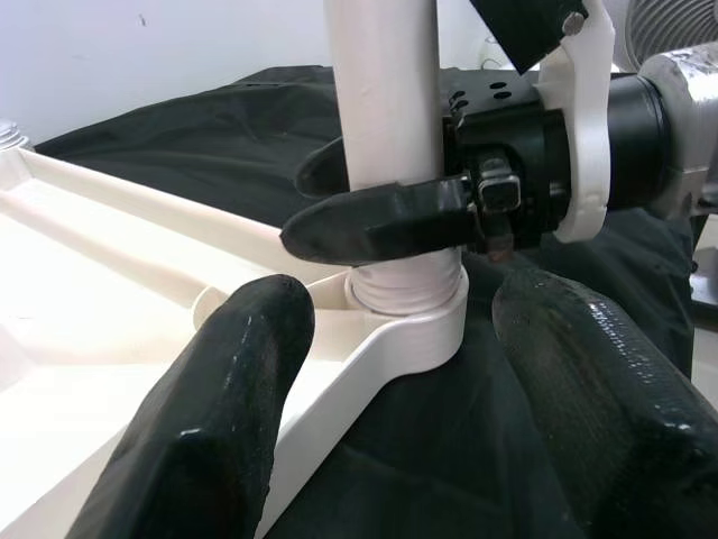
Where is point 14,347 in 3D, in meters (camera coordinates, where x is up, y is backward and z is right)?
(-0.038, -0.216, -0.167)

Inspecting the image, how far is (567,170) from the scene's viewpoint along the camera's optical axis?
0.137 m

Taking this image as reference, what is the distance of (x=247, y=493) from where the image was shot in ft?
0.210

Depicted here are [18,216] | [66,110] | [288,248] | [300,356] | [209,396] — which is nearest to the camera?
[209,396]

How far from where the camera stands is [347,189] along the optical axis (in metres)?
0.198

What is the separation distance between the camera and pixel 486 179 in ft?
0.438

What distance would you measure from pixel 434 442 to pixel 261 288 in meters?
0.106

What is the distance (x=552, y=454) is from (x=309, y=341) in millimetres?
53

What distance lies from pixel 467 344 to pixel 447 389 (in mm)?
27

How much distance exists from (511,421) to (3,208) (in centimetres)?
37.8

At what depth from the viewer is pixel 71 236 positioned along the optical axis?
0.291 m

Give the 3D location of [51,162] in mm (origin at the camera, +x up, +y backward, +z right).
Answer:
(82, -349, -242)

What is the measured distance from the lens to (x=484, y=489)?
14.8 centimetres

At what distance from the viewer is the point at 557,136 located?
0.135 metres

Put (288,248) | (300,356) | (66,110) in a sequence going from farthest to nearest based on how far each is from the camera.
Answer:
(66,110)
(288,248)
(300,356)

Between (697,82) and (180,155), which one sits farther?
(180,155)

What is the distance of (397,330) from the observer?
17.9cm

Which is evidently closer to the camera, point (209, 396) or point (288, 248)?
point (209, 396)

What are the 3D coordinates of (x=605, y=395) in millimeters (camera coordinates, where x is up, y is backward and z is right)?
(-17, -61, 32)

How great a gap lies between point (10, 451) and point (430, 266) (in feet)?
0.588

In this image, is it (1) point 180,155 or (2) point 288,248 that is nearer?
(2) point 288,248

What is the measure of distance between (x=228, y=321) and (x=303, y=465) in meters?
0.100

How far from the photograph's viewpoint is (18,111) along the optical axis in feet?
1.365
